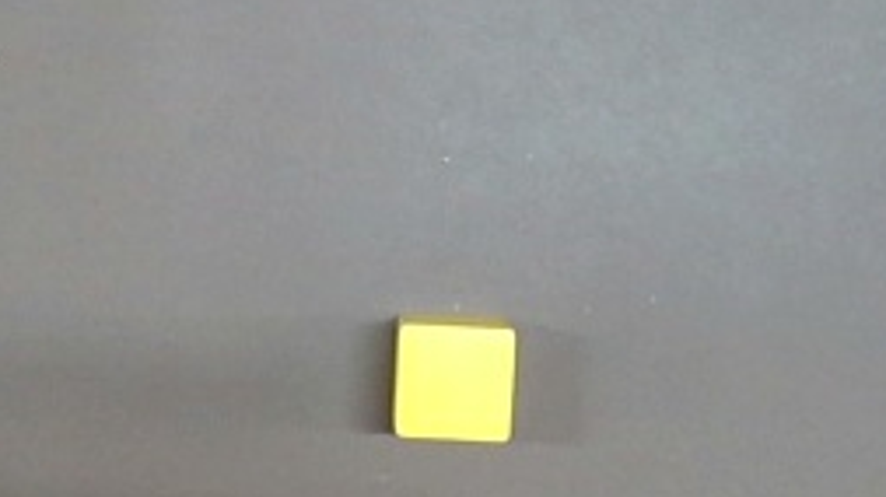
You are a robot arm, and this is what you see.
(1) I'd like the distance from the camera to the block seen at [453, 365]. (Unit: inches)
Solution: ~23.2 in.
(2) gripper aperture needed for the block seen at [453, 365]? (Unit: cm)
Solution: ~5.0 cm.
